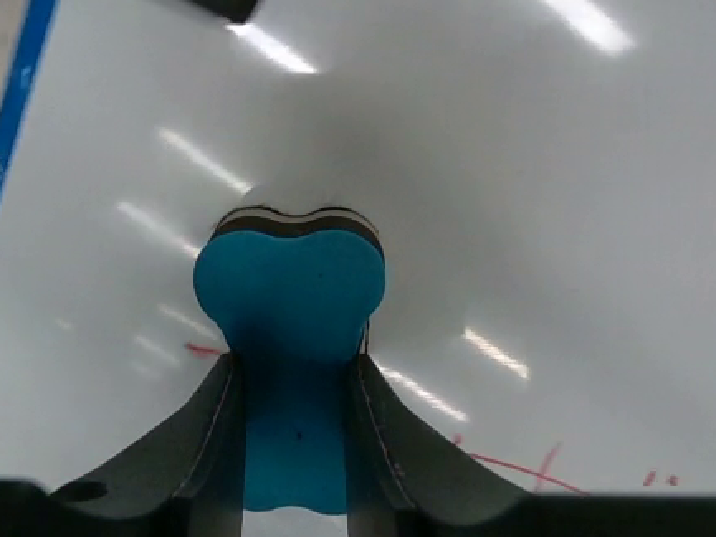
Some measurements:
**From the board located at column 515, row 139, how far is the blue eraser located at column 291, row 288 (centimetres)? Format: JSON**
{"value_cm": 5.9}

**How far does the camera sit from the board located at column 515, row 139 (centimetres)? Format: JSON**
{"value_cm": 14.5}

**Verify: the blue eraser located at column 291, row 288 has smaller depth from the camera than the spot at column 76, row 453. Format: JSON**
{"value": true}

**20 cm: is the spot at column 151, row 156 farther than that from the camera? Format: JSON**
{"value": false}

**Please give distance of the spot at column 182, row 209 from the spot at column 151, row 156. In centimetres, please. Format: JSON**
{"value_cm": 1.5}

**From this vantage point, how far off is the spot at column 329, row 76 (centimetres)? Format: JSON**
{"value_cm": 14.3}

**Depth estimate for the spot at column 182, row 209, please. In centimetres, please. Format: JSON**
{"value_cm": 15.6}

